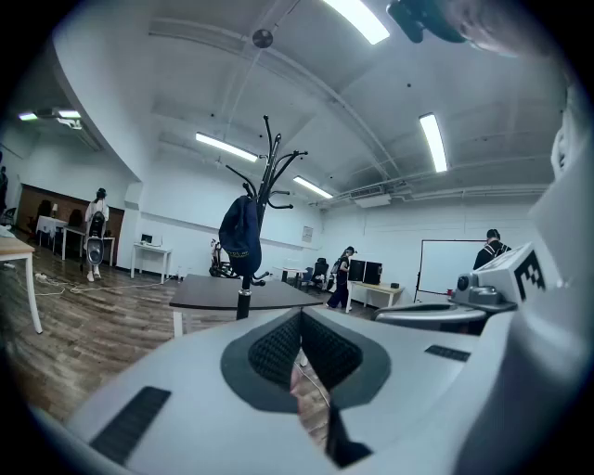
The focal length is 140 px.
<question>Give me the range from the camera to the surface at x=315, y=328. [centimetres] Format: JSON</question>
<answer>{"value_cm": 8.6}</answer>
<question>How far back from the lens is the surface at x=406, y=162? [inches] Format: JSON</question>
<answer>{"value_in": 95.1}</answer>
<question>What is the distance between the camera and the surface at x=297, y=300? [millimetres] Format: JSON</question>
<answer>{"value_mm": 1170}</answer>
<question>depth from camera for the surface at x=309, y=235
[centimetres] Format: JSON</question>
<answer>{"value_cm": 484.0}</answer>
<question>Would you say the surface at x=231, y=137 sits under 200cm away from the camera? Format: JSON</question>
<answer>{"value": false}</answer>
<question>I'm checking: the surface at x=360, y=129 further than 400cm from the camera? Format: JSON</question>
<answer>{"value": false}</answer>
